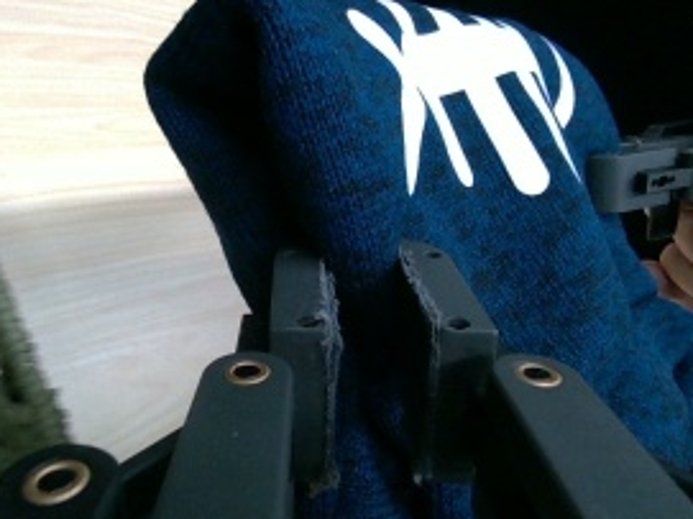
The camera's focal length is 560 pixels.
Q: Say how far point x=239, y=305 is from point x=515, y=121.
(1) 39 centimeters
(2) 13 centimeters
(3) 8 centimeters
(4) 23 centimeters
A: (4) 23 centimeters
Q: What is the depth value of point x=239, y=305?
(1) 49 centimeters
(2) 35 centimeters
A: (2) 35 centimeters
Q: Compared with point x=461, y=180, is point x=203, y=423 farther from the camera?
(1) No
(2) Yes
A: (1) No
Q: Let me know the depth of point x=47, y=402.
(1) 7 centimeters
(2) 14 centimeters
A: (2) 14 centimeters
